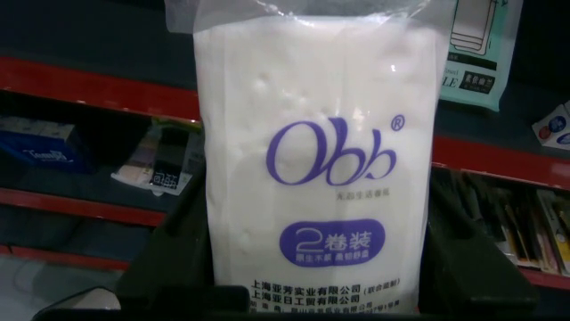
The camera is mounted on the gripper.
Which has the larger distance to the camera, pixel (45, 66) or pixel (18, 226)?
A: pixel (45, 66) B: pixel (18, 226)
B

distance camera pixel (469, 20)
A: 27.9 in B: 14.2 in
B

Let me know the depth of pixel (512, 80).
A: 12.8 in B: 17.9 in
B

